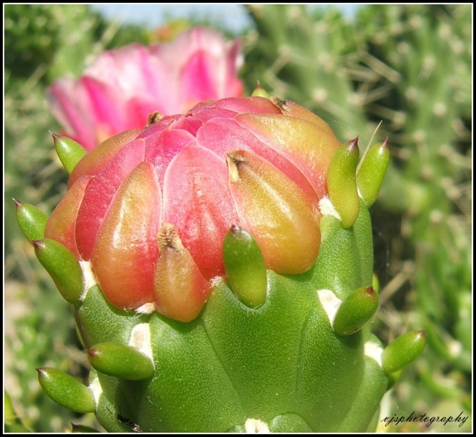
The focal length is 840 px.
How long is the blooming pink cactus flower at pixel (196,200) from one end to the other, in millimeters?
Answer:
39 mm
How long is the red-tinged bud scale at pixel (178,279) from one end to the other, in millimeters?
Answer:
13 mm
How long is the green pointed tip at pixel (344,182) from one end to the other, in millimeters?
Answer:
12 mm
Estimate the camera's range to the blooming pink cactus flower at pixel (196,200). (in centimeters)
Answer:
11.2 cm
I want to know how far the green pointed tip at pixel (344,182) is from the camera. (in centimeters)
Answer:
11.7 cm
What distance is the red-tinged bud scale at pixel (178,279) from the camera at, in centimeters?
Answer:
11.0 cm
